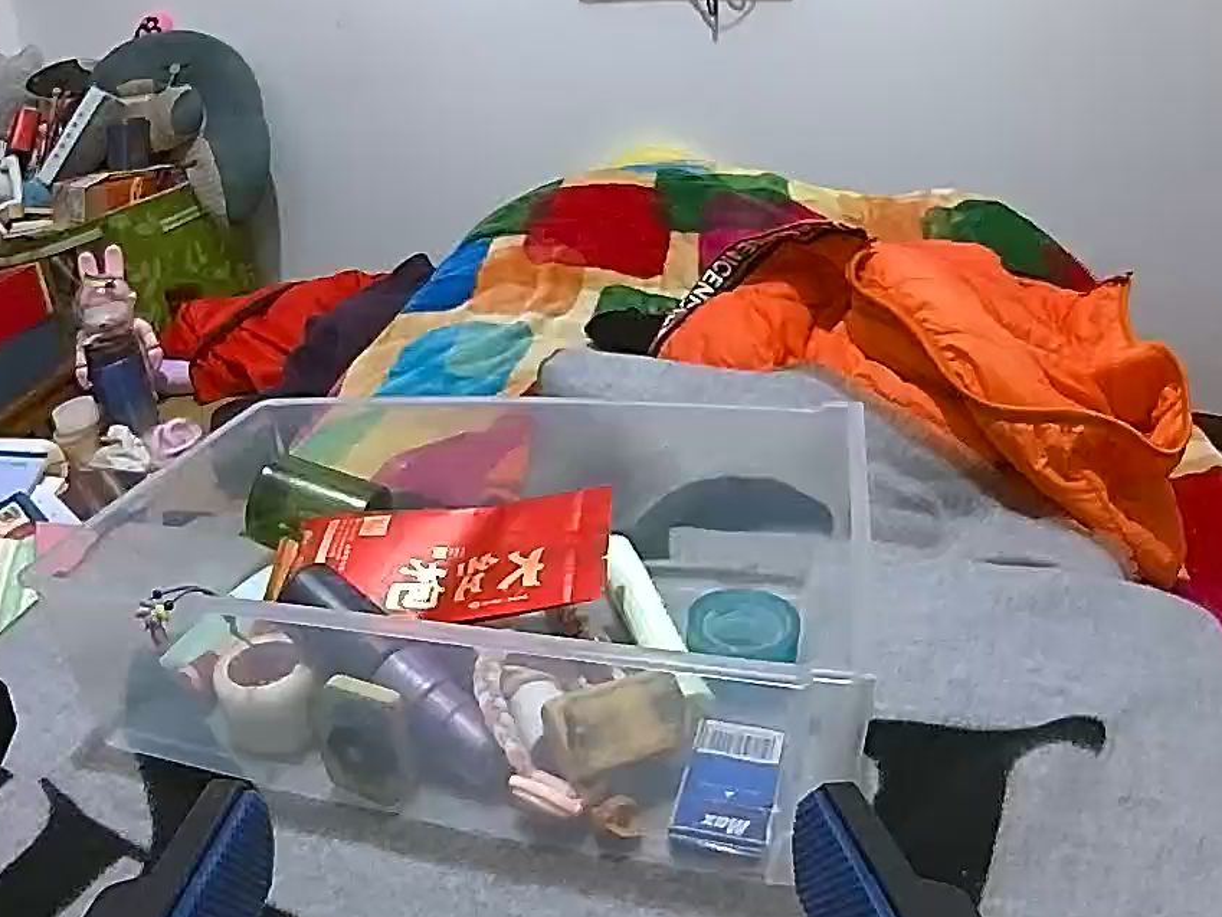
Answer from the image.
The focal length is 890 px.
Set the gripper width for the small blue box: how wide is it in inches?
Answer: 1 inch
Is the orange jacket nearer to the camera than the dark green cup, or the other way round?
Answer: the dark green cup
